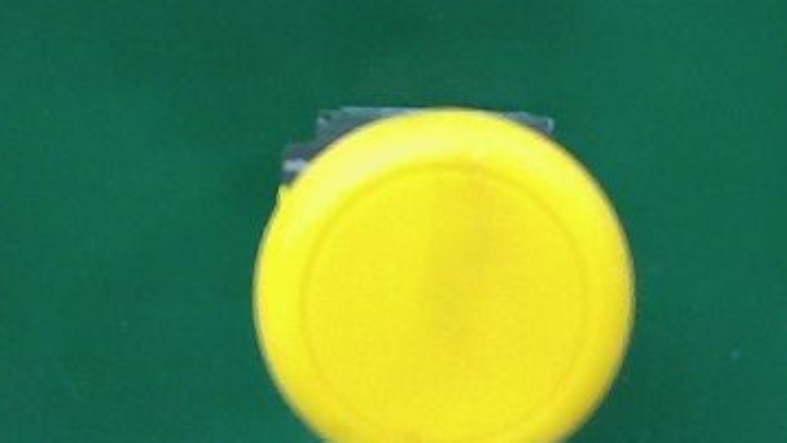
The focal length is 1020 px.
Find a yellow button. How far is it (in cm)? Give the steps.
Position in the image: (448, 277)
Edge pixels: (255, 294), (632, 294)
Span in the image = 632 - 255 = 377 px
Actual span: about 5.1 cm
Distance from the camera = focal length * actual span / span in the image = 1020 * 5.1 / 377 = 13.8 cm
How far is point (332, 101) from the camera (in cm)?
17.1
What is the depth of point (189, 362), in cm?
17.6
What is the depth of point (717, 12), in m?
0.171
